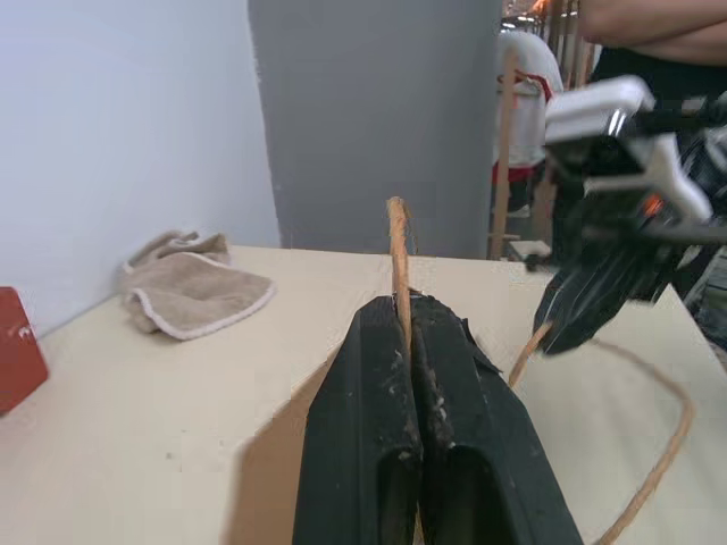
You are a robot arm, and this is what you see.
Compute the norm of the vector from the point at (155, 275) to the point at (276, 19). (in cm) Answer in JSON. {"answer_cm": 57.0}
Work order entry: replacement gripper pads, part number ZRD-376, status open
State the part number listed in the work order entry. ZRD-376
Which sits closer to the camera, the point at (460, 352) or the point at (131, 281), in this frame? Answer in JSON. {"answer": "point at (460, 352)"}
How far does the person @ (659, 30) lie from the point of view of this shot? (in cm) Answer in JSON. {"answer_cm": 73.5}
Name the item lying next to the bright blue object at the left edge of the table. The object at the left edge is red, not blue; a crumpled cloth lies near it.
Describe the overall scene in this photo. A dark gripper in the foreground holds a tan cord above a pale tabletop, while a second, blurry black-and-white gripper on the right is also at the cord. A crumpled beige cloth and part of a red object lie on the left side of the table. Behind the table are white and grey wall surfaces, with people partly visible at the upper right.
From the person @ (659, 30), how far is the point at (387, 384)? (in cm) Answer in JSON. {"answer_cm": 92.5}
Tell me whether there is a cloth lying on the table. Yes, a beige one.
